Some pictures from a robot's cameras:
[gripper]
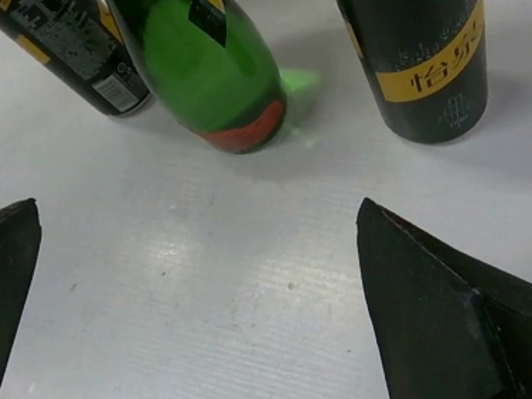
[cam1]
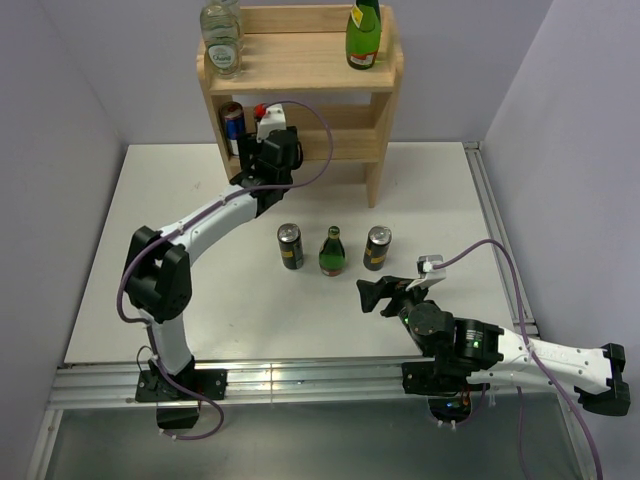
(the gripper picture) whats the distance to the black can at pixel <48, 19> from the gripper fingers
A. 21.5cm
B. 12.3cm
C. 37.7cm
A. 21.5cm
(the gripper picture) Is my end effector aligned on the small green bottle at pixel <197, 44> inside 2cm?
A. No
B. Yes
A. No
